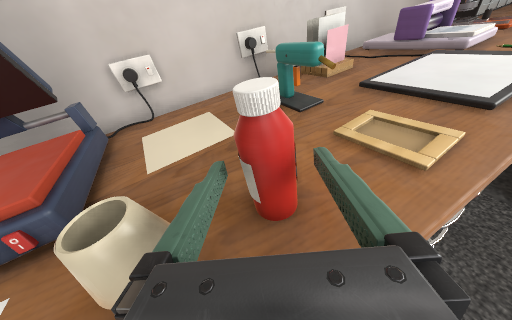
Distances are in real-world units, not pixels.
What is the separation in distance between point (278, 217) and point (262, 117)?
0.11 m

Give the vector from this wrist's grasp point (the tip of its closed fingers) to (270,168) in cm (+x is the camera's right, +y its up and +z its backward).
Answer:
(0.0, -0.5, 1.7)

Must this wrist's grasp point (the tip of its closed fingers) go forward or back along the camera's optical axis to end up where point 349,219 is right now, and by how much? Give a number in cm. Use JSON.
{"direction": "back", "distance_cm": 7.3}

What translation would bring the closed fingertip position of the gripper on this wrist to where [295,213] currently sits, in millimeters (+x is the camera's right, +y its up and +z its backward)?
(32, -57, -32)

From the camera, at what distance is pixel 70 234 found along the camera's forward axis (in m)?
0.13

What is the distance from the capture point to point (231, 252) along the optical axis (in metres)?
0.18

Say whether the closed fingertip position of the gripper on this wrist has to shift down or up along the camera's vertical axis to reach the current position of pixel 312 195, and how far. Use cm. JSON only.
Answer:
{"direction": "down", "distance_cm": 4.0}

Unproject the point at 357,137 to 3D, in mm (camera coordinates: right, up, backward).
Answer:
(154, 34, -275)

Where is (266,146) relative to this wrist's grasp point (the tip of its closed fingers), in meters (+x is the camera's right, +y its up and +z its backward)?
(-0.004, 0.013, 0.031)

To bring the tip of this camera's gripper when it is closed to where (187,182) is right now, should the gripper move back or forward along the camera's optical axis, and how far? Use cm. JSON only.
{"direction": "forward", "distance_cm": 10.9}

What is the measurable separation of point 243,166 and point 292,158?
0.04m

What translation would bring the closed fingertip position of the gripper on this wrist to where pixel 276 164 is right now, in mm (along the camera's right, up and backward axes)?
(5, -1, 18)

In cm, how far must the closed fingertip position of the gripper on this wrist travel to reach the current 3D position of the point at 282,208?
5.3

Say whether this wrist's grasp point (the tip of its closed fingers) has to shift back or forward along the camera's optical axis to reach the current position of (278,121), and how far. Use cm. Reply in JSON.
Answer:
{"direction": "back", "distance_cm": 3.0}

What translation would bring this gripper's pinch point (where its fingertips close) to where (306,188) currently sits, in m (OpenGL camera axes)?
(0.051, -0.033, -0.057)

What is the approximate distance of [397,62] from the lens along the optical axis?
54.1 cm

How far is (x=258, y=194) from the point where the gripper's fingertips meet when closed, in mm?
33

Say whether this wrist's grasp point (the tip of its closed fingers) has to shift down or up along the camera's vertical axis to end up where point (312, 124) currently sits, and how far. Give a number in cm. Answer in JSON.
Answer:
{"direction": "up", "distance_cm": 7.0}

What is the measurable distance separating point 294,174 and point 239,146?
62 millimetres

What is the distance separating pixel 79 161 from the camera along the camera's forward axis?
30.2 centimetres
